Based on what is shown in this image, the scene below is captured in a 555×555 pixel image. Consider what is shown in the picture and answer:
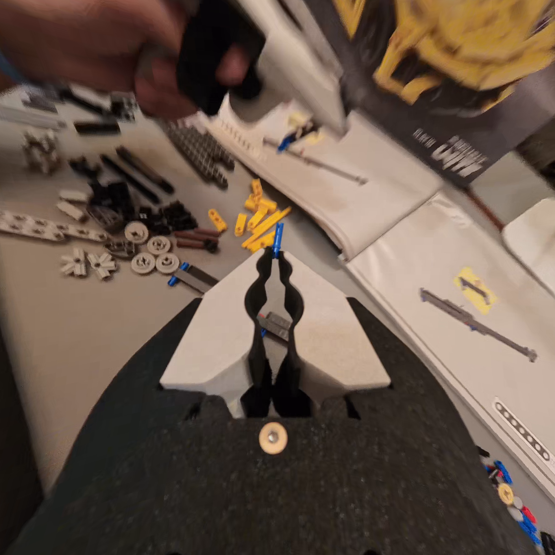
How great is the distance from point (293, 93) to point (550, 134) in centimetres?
310.0

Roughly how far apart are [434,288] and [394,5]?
317 mm

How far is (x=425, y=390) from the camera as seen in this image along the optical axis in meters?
0.062

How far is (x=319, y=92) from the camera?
5.07 inches

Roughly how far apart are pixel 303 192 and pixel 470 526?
251 millimetres

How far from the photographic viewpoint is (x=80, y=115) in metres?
0.248

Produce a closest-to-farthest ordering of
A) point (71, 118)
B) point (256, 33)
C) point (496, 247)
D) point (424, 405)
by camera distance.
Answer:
1. point (424, 405)
2. point (256, 33)
3. point (71, 118)
4. point (496, 247)

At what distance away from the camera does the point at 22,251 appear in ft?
0.612

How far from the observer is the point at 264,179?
10.47 inches

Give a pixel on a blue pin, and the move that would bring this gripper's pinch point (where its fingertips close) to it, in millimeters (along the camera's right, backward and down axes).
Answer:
[278,237], offset (1, 2, -11)

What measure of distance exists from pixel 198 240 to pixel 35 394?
0.156m

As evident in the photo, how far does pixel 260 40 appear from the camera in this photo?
11.0cm

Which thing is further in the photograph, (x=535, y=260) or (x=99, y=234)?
(x=535, y=260)

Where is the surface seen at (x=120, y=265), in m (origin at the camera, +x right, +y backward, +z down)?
(-0.133, -0.198, -0.010)

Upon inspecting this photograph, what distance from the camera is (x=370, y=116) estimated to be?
0.343 meters

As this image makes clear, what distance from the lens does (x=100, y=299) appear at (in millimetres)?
185

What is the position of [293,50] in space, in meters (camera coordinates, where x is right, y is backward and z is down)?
(0.008, -0.116, -0.113)
